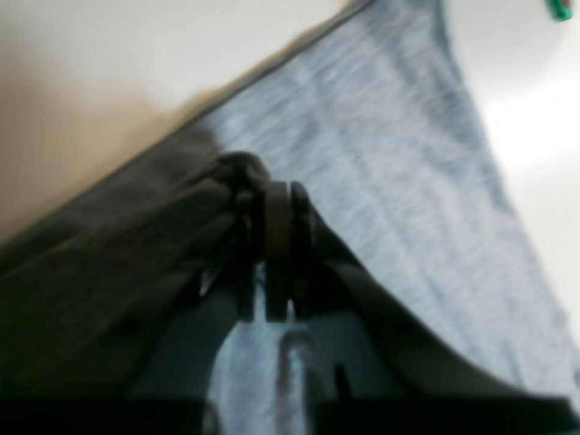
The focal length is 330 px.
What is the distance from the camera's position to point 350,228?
189 millimetres

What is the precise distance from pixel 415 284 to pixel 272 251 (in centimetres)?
15.0

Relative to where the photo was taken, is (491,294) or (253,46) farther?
(491,294)

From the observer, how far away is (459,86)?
0.887 feet

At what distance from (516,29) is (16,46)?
0.426 meters

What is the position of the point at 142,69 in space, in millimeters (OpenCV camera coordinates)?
(-62, -63, 135)

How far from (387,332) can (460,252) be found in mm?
212

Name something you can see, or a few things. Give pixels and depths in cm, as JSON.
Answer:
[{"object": "t-shirt", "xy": [360, 182], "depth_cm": 19.7}]

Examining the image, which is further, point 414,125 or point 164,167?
point 414,125

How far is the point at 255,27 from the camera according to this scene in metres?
0.170

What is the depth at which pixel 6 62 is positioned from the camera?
109 millimetres

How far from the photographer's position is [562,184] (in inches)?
14.33

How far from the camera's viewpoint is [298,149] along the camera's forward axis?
0.571 ft

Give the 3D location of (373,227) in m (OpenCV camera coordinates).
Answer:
(0.049, 0.006, 0.199)

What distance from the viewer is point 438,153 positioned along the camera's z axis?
0.800ft

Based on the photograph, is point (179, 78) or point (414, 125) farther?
point (414, 125)

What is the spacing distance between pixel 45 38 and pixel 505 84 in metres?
0.357

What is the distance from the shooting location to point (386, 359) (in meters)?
0.057
